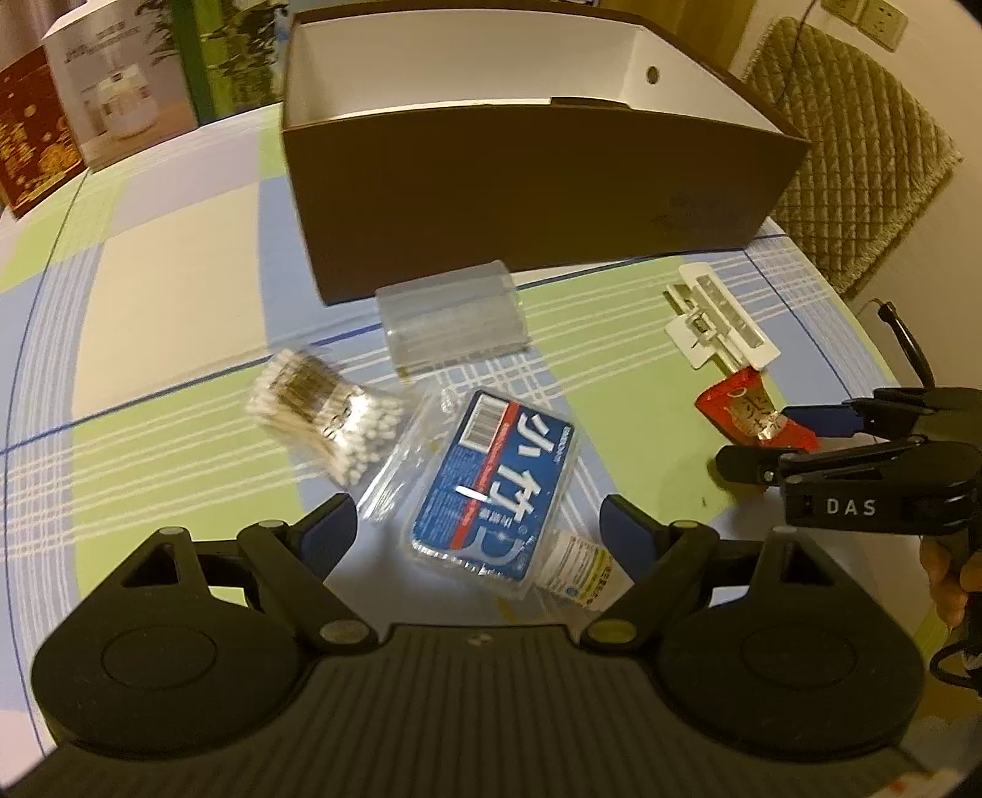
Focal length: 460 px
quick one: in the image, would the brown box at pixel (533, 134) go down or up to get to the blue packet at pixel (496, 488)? Down
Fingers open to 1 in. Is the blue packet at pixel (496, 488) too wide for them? Yes
